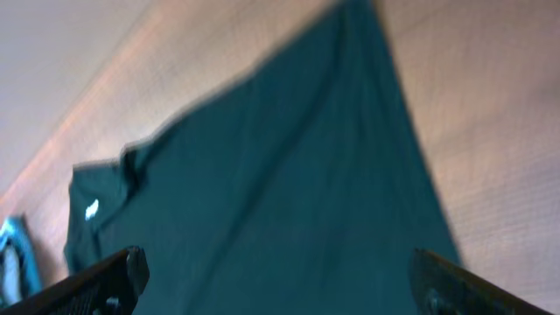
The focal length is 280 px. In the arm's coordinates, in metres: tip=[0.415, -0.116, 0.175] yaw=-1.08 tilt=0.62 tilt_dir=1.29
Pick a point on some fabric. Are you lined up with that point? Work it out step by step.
Fabric: pixel (273, 201)
Where the gripper would land, going straight down: (370, 192)
Gap right in the image ≈ -0.101 m
Gap up in the image ≈ -0.017 m
Image right, in the arm's axes = (cos(yaw), sin(yaw)) = (cos(-1.08), sin(-1.08)) = (0.471, -0.882)
Image up, in the arm's axes = (-sin(yaw), cos(yaw)) = (0.882, 0.471)
Move = gap right × image right + gap up × image up = -0.101 × (0.471, -0.882) + (-0.017) × (0.882, 0.471) = (-0.063, 0.081) m
Goal = tip + move = (0.415, -0.116) + (-0.063, 0.081) = (0.352, -0.035) m
Length of the move = √((-0.063)² + 0.081²) = 0.103 m
Lined up (within 0.02 m)? 0.103 ≥ 0.02, so no
